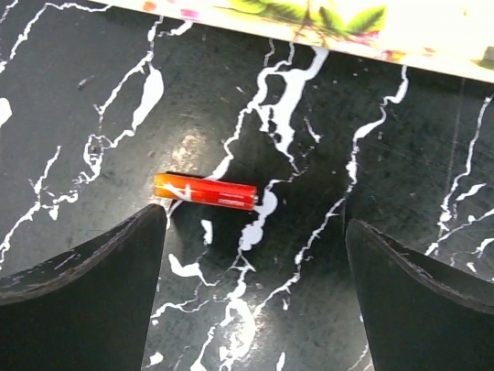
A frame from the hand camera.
how far is the hand from the battery at the finger tips
A: 2.6 inches
B: 1.3 inches
C: 1.8 inches
D: 3.7 inches
B: 1.3 inches
